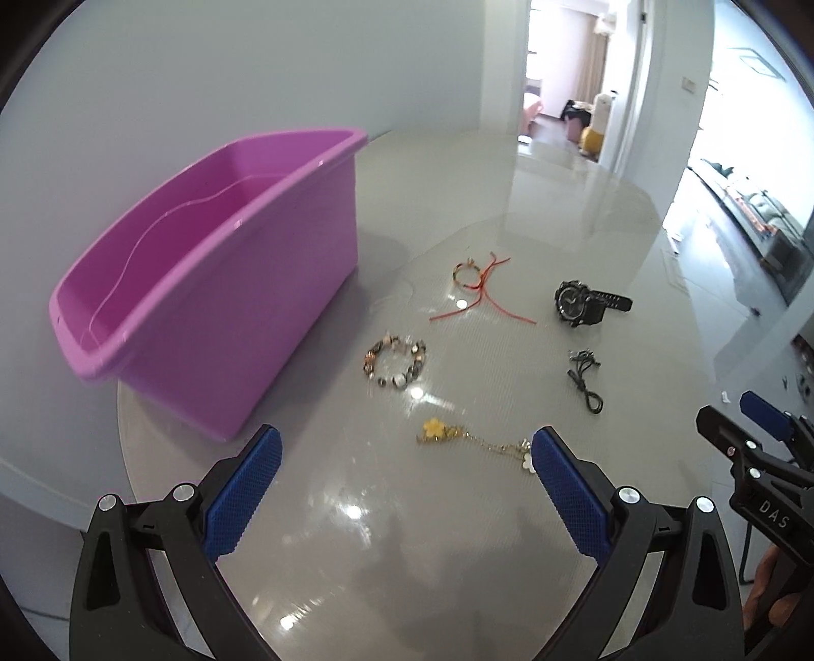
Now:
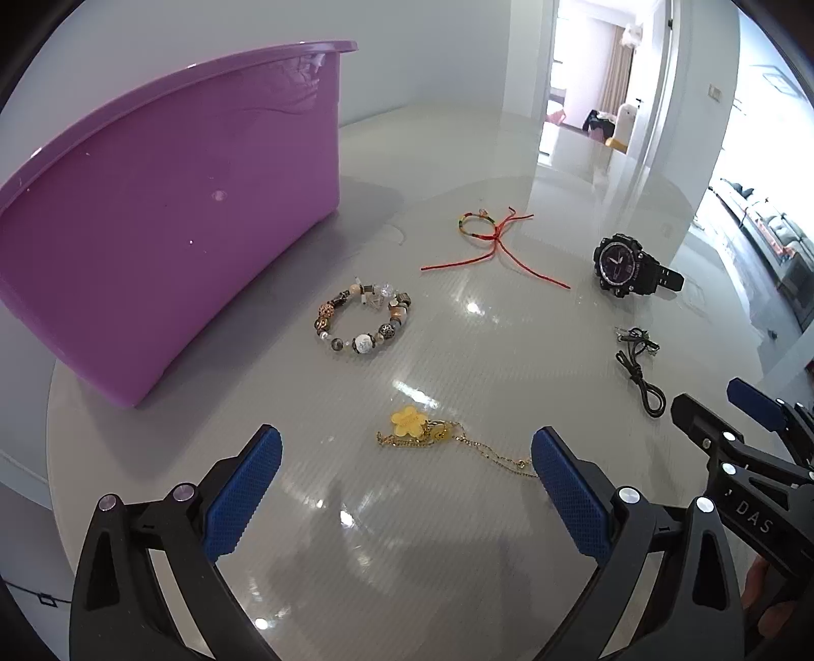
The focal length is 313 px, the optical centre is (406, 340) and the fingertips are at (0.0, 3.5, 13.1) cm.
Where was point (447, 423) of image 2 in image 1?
[457, 426]
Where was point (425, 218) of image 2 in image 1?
[427, 270]
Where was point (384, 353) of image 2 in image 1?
[413, 384]
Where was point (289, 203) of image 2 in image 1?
[327, 274]
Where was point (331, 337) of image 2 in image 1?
[377, 377]
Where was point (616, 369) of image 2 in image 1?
[569, 382]
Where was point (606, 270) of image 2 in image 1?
[563, 308]
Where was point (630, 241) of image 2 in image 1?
[580, 287]
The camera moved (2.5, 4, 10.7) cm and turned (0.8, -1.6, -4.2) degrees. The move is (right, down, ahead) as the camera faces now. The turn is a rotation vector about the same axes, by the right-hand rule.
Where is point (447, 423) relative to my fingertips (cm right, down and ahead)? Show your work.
Match in image 1: (457, 426)
Lens distortion: small
With the camera's turn undone = (457, 426) rotated by (-0.8, 1.6, 4.2) degrees = (460, 435)
Parallax in x = 460 - 447 = 13 px
Pixels from centre = 460 - 406 = 54 px
Depth = (focal length * move right - pixels from centre * move ahead) / parallax = (313 * 2.5 - 54 * 10.7) / 13 = (782.5 - 577.8) / 13 = 204.7 / 13 = 15.7 cm
Right of the camera = (x - centre x) * depth / focal length = (447 - 406) * 15.7 / 313 = 2.1 cm
Down from the camera = (y - centre y) * depth / focal length = (423 - 340) * 15.7 / 313 = 4.2 cm
From the fingertips = (right, down, depth) - fingertips = (2.1, 4.2, 15.7) - (0.0, 3.5, 13.1) = (2.1, 0.7, 2.6) cm
Between the fingers? no
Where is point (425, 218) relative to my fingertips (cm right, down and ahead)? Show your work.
Match in image 1: (427, 270)
Lens distortion: too large to triangulate
Depth by eye: about 30.0 cm
Right of the camera: about 1.9 cm
Down from the camera: about -12.4 cm
From the fingertips = (right, down, depth) - fingertips = (1.9, -12.4, 30.0) - (0.0, 3.5, 13.1) = (1.9, -15.9, 16.9) cm
Between the fingers? no
